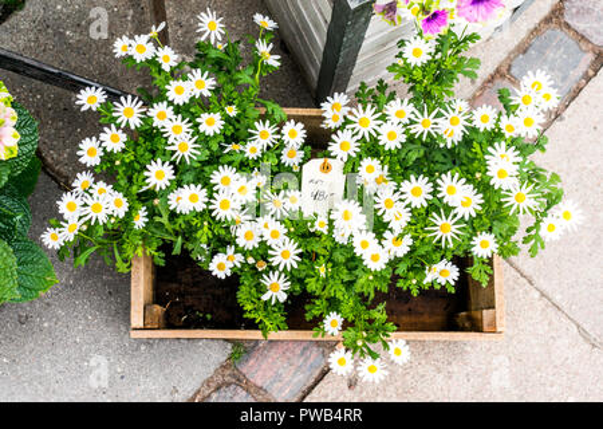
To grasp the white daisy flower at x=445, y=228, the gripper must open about 37mm.
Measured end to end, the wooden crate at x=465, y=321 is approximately 450mm.
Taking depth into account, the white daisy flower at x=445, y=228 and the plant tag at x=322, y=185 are 142mm apart.
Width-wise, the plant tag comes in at 47mm.
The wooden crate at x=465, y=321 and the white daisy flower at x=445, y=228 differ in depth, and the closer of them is the white daisy flower.
